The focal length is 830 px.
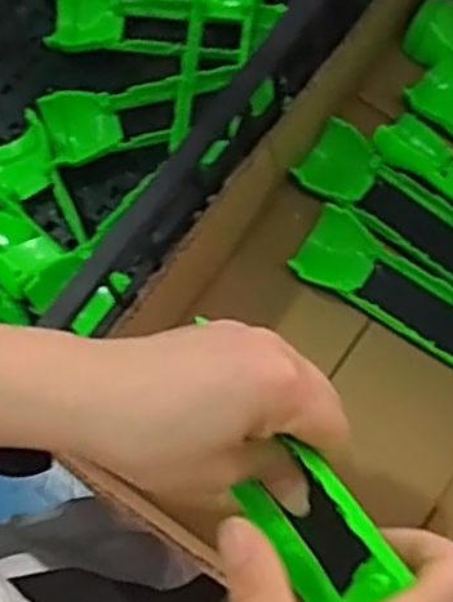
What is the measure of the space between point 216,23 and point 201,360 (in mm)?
374

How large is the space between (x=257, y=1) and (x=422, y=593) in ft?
1.456

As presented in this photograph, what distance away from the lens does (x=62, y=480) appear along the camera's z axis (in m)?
0.537

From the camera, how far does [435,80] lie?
1.925 feet

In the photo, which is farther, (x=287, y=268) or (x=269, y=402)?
(x=287, y=268)

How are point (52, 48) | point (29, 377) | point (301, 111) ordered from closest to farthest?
point (29, 377) → point (301, 111) → point (52, 48)

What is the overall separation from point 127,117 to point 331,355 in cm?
21.9

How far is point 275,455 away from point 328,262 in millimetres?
235

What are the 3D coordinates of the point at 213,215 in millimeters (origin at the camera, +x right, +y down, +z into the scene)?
(-7, -51, 509)

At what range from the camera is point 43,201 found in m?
0.584

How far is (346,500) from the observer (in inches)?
12.37

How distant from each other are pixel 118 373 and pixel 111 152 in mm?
306

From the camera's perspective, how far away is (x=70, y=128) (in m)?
0.591

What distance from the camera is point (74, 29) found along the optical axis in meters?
0.621

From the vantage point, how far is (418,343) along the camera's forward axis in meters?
0.522

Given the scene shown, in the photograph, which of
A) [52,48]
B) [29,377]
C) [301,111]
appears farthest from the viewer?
[52,48]

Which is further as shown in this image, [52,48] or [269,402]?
[52,48]

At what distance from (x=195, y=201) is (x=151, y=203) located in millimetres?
77

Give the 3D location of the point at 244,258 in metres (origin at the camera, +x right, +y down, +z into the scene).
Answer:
(0.013, -0.027, 0.550)

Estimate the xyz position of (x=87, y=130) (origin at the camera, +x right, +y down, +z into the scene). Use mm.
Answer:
(-93, -115, 590)

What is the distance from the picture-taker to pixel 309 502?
344 millimetres

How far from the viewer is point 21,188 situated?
582 mm
